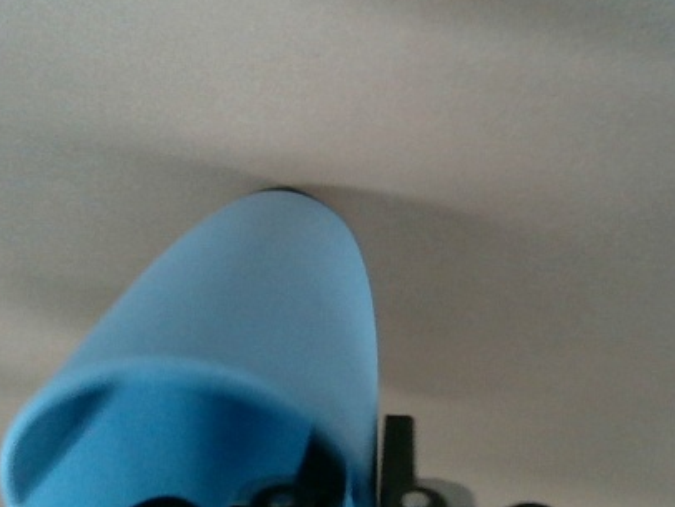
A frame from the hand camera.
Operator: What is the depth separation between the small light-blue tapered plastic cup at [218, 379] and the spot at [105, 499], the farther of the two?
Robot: 3.9 cm, approximately.
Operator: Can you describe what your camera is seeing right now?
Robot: I see a light-blue, tapered cup with its open end facing toward me, in front of a plain greyish-beige surface with soft shadows on it. Some dark parts, probably from my gripper, show along the bottom edge of the view.
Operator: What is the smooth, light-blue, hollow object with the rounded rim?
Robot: It looks like a tapered cup.
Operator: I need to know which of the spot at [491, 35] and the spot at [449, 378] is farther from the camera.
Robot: The spot at [449, 378], it's more distant.
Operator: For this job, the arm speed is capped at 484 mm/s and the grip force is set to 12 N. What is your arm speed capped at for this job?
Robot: My arm speed is capped at 484 mm/s.
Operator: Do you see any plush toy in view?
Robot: No, I don't see a plush toy.
